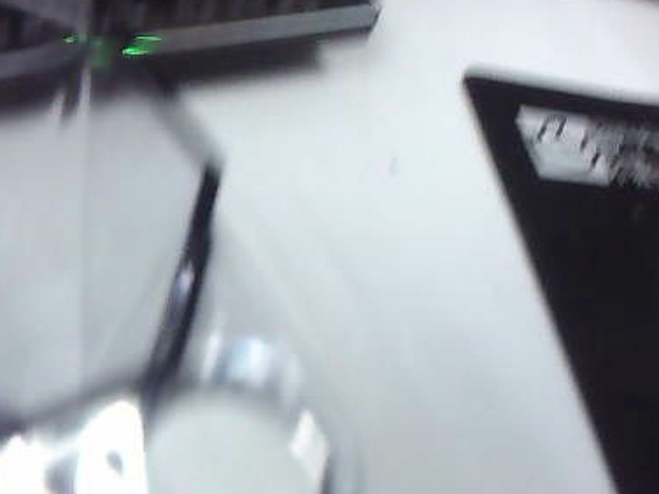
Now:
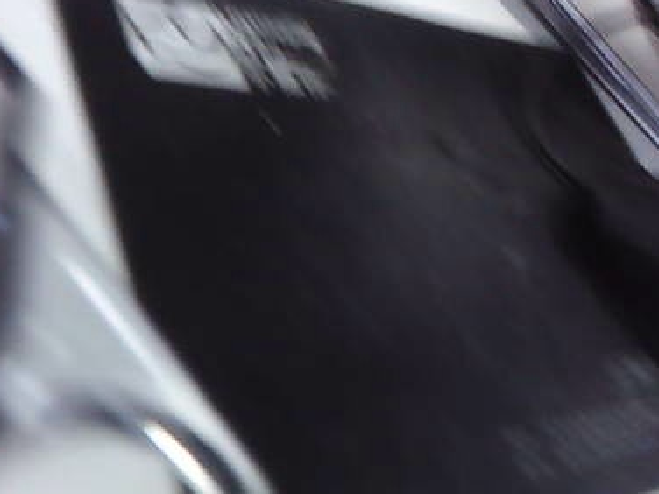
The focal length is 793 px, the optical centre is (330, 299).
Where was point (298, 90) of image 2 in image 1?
[647, 183]
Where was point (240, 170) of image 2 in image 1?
[620, 247]
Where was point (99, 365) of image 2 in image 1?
[544, 380]
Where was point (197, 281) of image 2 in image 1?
[600, 327]
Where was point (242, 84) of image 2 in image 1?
[612, 182]
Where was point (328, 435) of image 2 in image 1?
out of view
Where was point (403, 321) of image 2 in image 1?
out of view
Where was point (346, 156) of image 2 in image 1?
out of view
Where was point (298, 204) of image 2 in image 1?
out of view
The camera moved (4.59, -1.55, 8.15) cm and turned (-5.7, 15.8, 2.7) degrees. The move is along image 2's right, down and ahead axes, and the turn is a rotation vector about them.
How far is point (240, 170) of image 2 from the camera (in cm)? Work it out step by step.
Match in image 1: (620, 247)
Lens distortion: small
Corrected for the turn = (620, 247) rotated by (5.7, -15.8, -2.7) degrees = (387, 164)
Parallax in x = 387 - 240 = 147 px
Pixels from centre = 387 - 330 = 57 px
Depth = (focal length × move right - pixels from centre × move ahead) / parallax = (793 × 4.59 - 57 × 8.15) / 147 = (3639.87 - 464.55) / 147 = 3175.32 / 147 = 21.6 cm
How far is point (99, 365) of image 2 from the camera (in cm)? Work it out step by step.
Match in image 1: (544, 380)
Lens distortion: small
Corrected for the turn = (544, 380) rotated by (5.7, -15.8, -2.7) degrees = (321, 294)
Parallax in x = 321 - 99 = 222 px
Pixels from centre = 321 - 330 = -9 px
Depth = (focal length × move right - pixels from centre × move ahead) / parallax = (793 × 4.59 - (-9) × 8.15) / 222 = (3639.87 - (-73.35)) / 222 = 3713.22 / 222 = 16.7 cm
